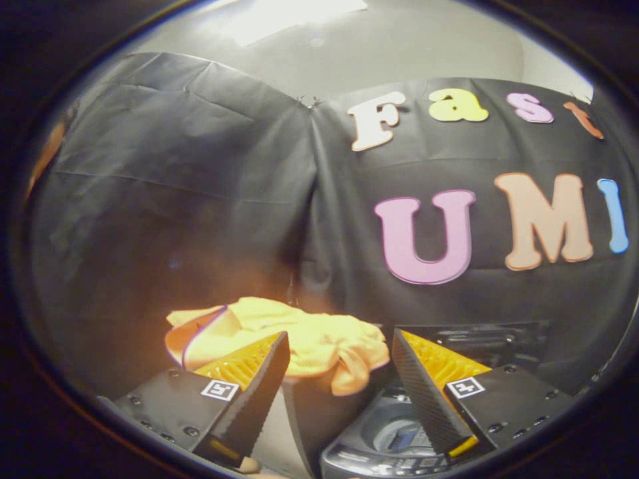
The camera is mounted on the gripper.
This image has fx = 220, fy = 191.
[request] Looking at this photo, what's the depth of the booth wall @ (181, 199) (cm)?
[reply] Looks like 49.4cm.
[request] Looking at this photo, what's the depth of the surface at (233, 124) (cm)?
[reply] Looks like 60.3cm.
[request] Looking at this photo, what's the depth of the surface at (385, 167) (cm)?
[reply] Looks like 64.8cm.
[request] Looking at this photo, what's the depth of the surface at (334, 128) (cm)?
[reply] Looks like 80.4cm.
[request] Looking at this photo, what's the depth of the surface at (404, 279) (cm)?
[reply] Looks like 59.1cm.
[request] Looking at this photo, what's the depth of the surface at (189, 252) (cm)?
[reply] Looks like 51.0cm.
